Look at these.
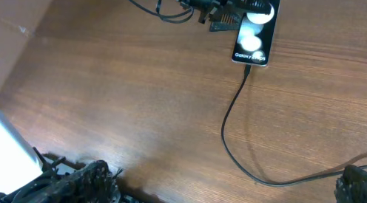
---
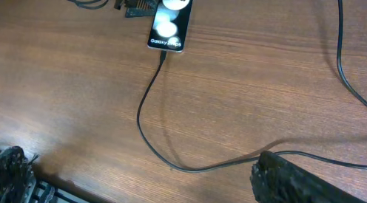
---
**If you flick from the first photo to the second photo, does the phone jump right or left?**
left

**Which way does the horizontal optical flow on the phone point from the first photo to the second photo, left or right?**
left

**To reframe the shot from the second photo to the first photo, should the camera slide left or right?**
left

